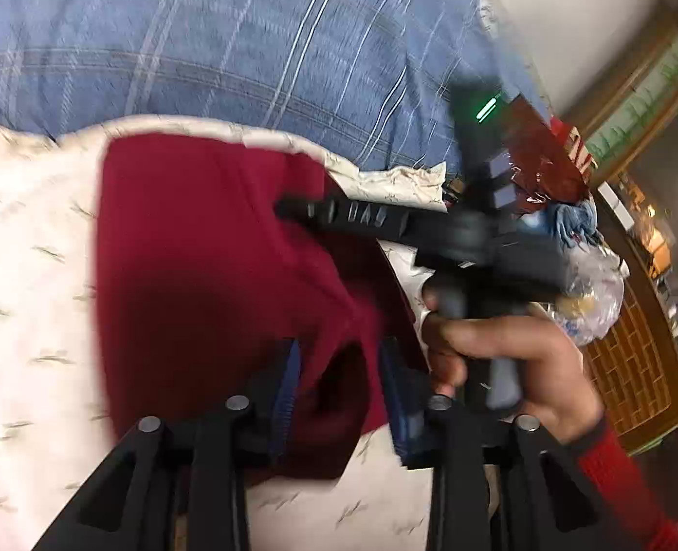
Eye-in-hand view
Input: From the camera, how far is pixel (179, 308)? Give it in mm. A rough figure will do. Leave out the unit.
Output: 148
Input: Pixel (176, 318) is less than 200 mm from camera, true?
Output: Yes
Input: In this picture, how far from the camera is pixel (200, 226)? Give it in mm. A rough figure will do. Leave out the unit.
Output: 176
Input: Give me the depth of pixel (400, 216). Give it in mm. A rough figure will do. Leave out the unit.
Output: 116
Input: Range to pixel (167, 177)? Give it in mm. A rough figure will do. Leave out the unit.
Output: 177
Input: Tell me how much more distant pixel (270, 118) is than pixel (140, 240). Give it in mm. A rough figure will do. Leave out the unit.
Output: 162
